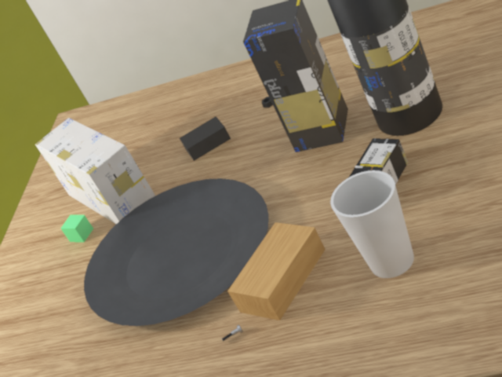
Q: the depth at the cup at (376, 225)? Tell me briefly.
A: Depth: 1.03 m.
Q: The spot at (325, 100) is less than 2 m from camera, true? Reply YES or NO.
A: YES
Q: How far off is the block at (277, 270) from whoever took this picture? Answer in a sentence.
A: I'd say 1.11 m.
Q: What's the z-distance of the spot at (473, 374) from the camera? Answer in a sentence.
A: It's about 0.95 m away.
Q: Need depth of the spot at (125, 86) from the camera. Tell me briefly.
A: 1.80 m.
